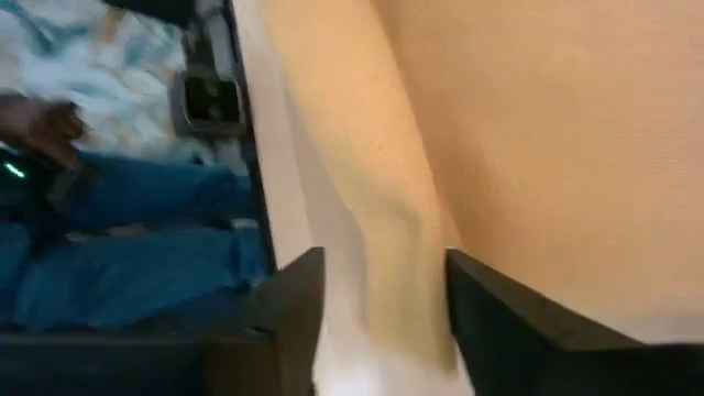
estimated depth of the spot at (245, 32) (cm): 27.8
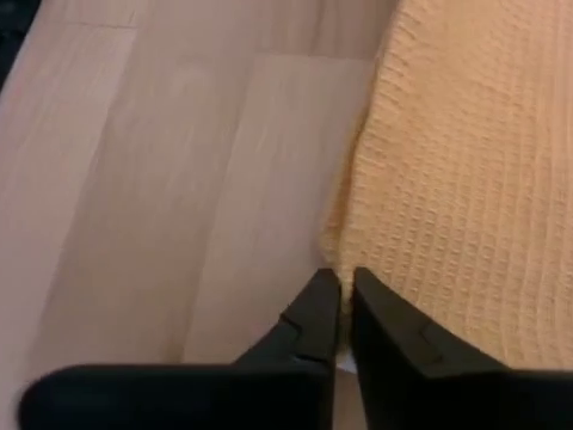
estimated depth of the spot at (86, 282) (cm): 12.1
